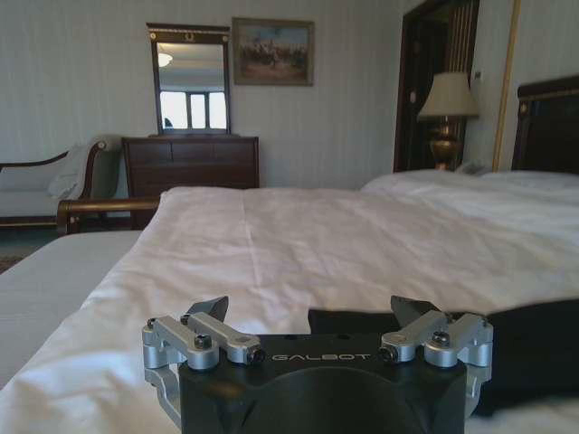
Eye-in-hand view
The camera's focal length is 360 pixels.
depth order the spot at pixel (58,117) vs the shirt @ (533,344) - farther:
the spot at pixel (58,117)
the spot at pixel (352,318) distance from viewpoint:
0.45 metres
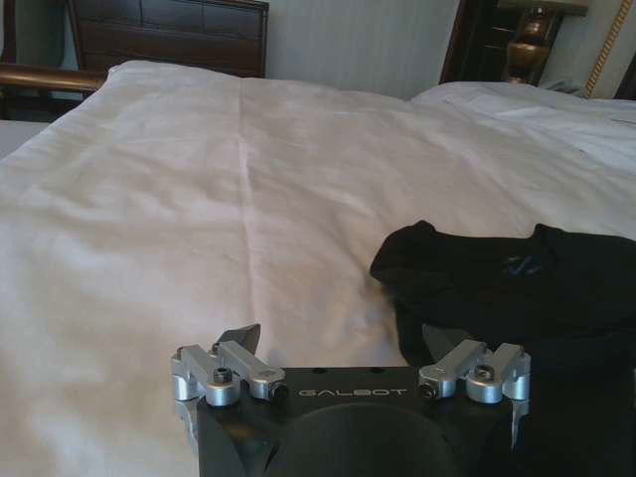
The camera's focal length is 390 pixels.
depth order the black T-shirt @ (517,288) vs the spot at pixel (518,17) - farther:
the spot at pixel (518,17)
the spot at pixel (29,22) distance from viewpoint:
2.12 metres
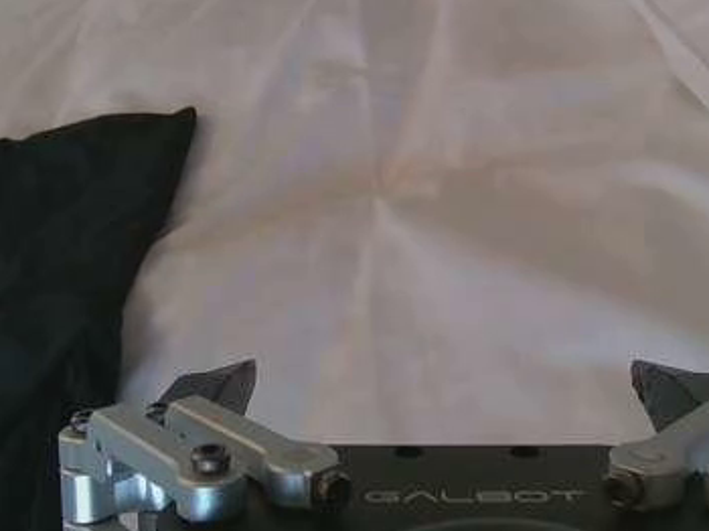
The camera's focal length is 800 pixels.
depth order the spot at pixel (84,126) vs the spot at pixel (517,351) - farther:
the spot at pixel (84,126)
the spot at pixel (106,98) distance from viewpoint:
0.59 metres
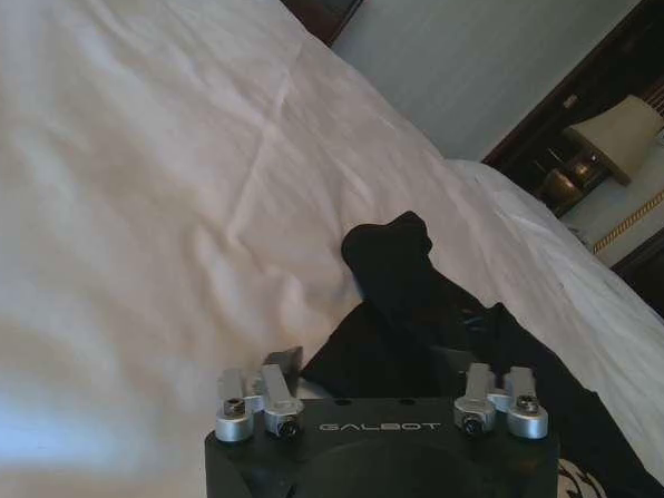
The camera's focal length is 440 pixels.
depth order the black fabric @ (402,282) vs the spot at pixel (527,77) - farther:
the spot at pixel (527,77)
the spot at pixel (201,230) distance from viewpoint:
0.23 metres
